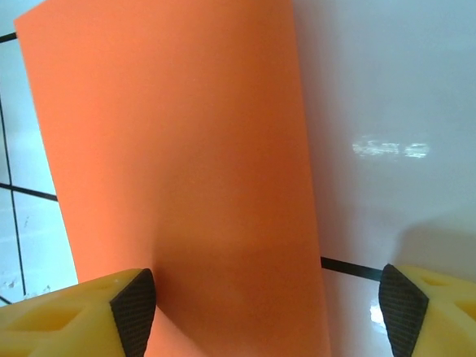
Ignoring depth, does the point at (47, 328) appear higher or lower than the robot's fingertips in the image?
Lower
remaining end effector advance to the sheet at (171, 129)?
1.4 centimetres
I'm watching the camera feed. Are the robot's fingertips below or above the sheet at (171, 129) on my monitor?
Below
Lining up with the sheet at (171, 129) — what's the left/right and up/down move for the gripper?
Left: 2.6 centimetres, up: 4.2 centimetres
